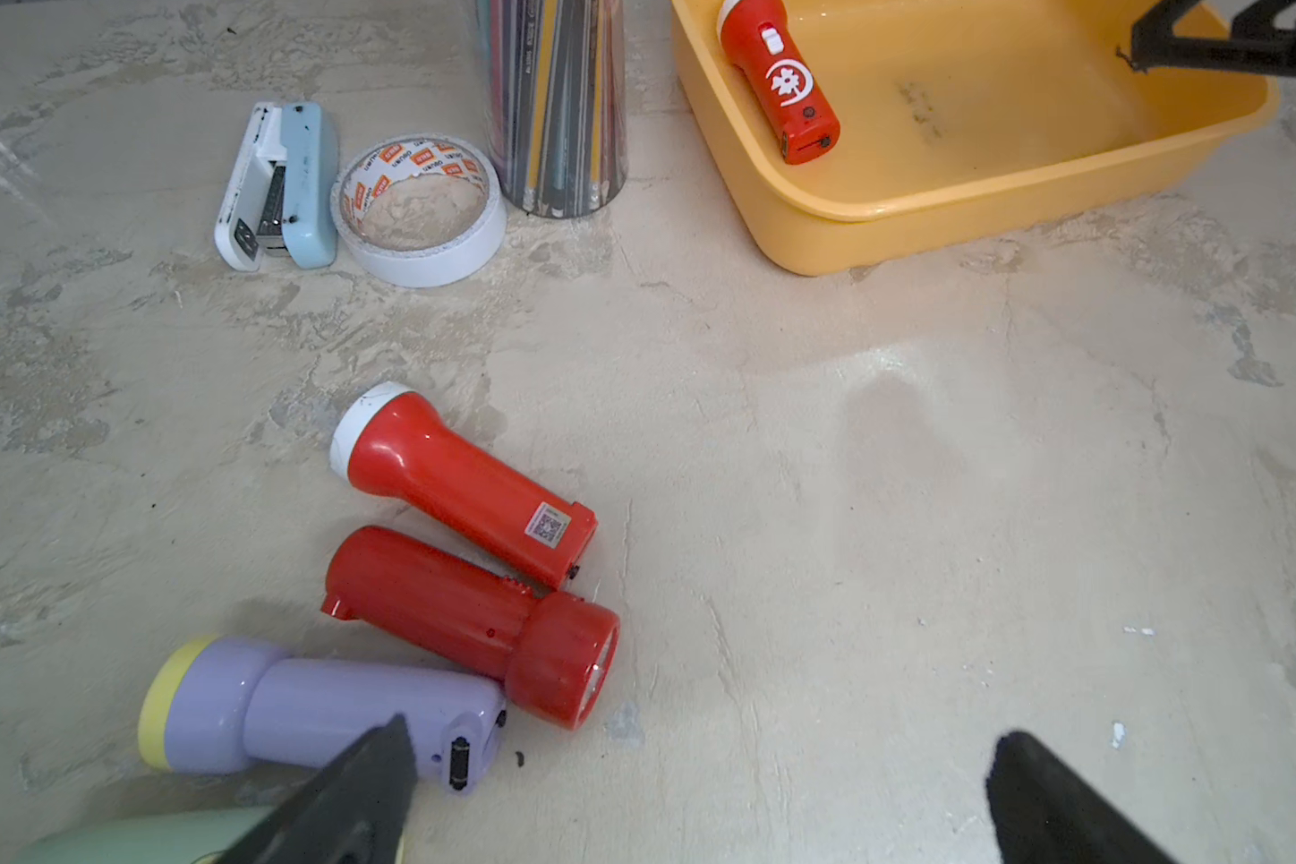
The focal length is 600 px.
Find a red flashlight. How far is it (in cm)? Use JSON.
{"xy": [396, 454], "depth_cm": 26.3}
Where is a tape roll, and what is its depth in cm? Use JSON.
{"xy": [413, 156], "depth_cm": 36.7}
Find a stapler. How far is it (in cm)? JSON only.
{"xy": [277, 219], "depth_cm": 32.9}
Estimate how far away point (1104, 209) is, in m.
0.42
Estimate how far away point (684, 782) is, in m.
0.25
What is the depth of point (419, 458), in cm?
26.5
